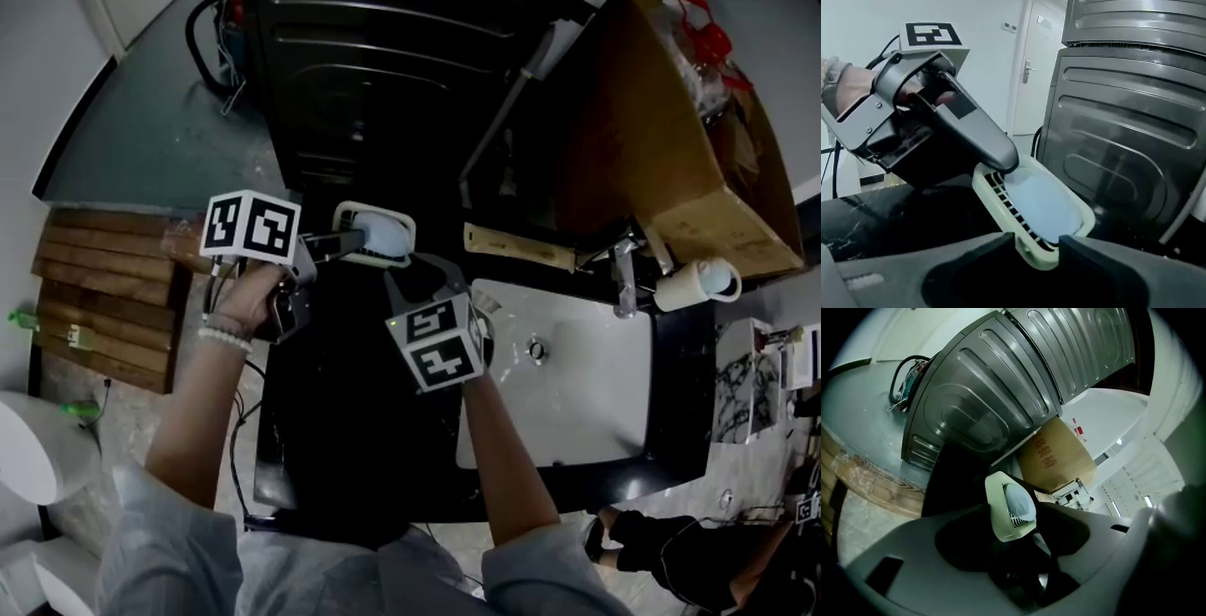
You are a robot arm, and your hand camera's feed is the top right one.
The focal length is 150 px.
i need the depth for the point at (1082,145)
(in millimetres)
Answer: About 457 millimetres.
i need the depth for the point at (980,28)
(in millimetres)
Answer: About 1527 millimetres.
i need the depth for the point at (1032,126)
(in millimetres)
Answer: About 2581 millimetres.
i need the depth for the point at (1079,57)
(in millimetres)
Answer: About 410 millimetres.
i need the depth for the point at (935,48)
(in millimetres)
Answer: About 120 millimetres.
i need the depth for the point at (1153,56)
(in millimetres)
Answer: About 243 millimetres.
